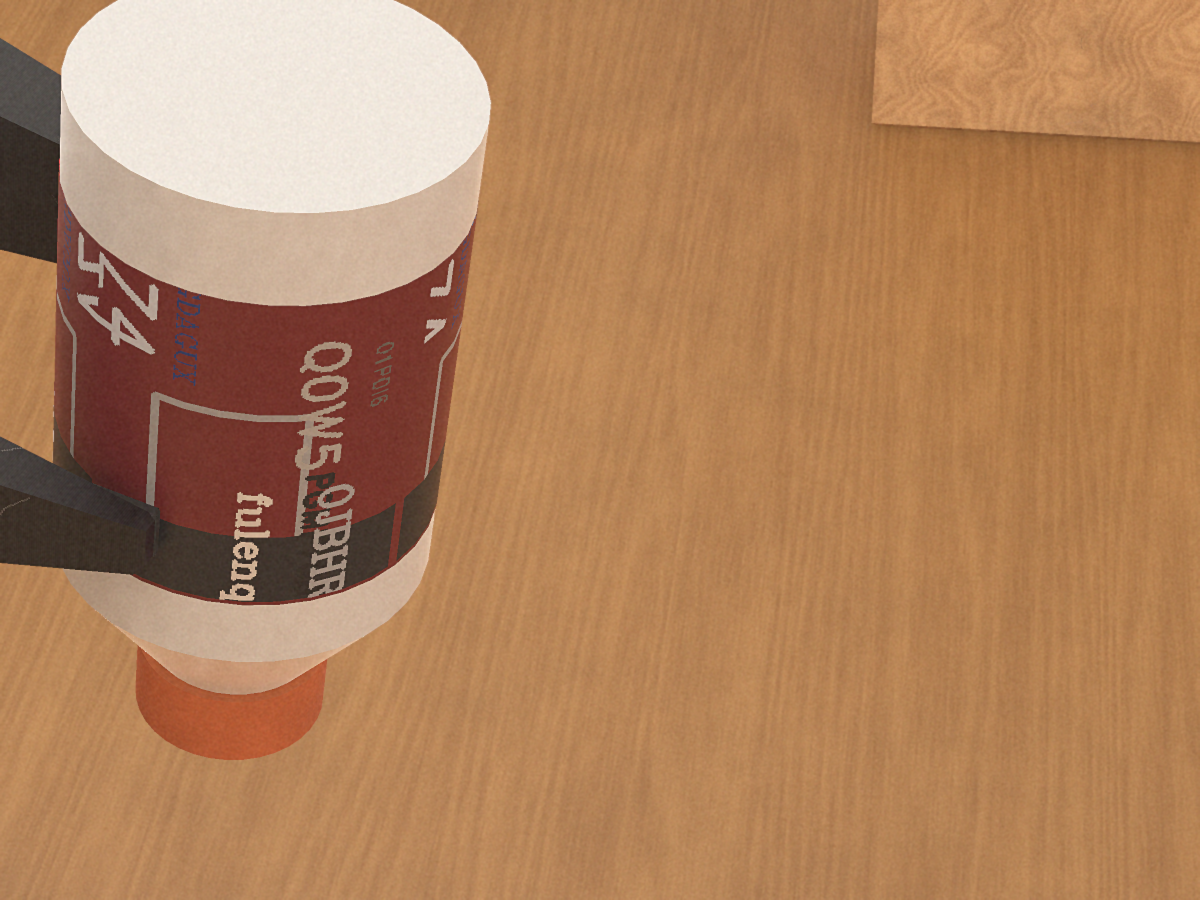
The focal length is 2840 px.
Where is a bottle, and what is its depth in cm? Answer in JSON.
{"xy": [261, 332], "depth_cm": 37.3}
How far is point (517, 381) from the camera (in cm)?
172.2
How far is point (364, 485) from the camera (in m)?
0.398
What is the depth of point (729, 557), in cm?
159.2
